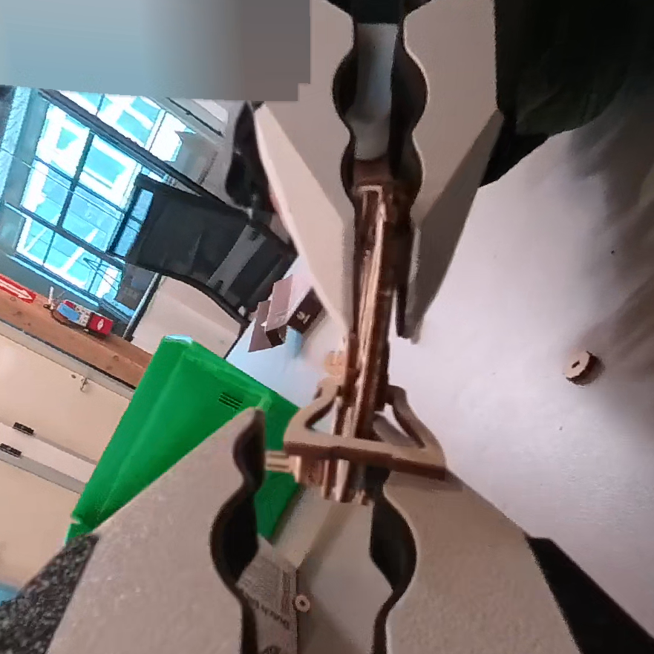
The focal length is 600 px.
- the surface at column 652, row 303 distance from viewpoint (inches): 8.1
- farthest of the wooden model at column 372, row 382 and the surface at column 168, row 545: wooden model at column 372, row 382
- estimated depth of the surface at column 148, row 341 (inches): 195.1
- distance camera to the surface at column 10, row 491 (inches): 163.2
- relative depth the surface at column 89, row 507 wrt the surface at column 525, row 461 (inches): 14.6
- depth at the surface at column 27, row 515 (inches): 160.9
